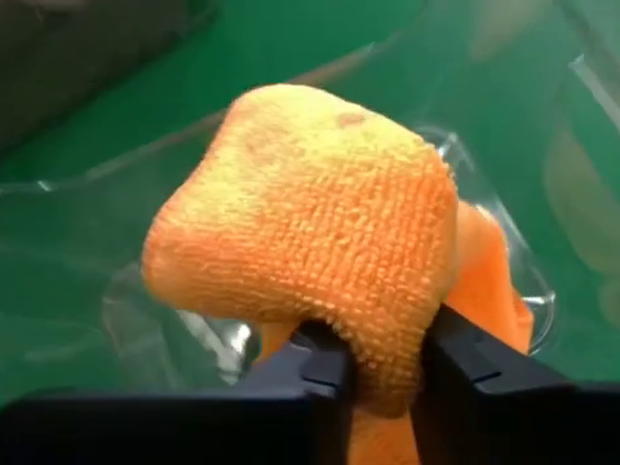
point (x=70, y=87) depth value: 25.2 cm
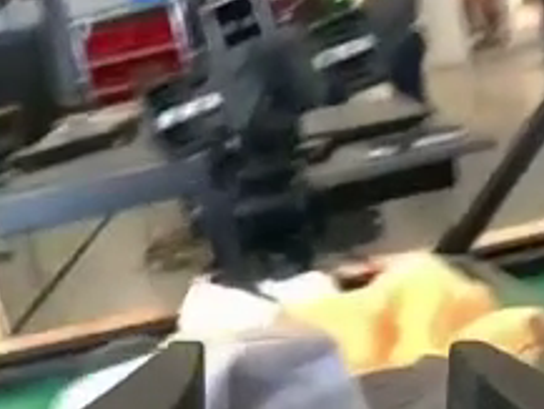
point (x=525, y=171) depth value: 76.7 cm
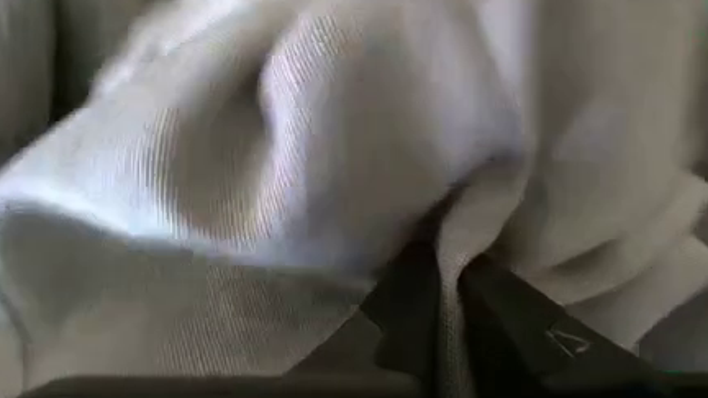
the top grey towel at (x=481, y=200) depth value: 9.1 cm
